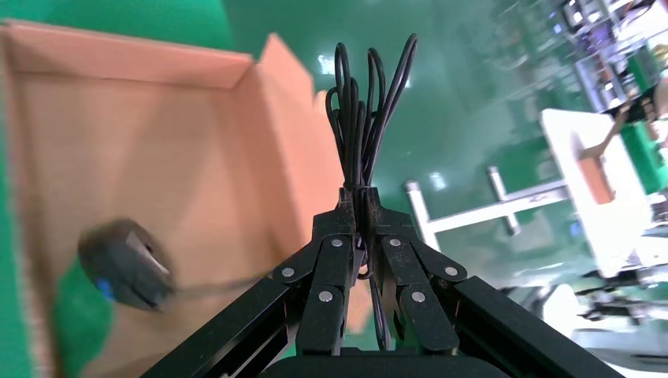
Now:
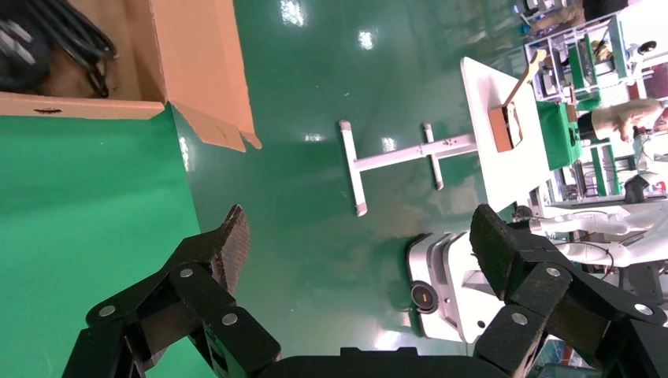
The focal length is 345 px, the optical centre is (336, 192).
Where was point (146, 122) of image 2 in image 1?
hidden
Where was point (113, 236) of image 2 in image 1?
out of view
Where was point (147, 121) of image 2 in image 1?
hidden
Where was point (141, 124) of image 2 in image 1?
hidden
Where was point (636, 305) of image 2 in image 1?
on the gripper
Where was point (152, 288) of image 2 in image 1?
on the gripper
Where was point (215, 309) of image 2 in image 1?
on the gripper
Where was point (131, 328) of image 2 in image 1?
on the gripper
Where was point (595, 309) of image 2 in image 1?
on the gripper
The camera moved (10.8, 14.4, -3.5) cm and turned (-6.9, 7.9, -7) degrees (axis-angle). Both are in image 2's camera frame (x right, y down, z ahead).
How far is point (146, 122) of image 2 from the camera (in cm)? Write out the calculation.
Match in image 1: hidden, so can't triangulate
Depth ~ 37.4 cm
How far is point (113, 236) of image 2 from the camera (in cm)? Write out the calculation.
Match in image 1: out of view, so can't triangulate
Depth ~ 33.6 cm
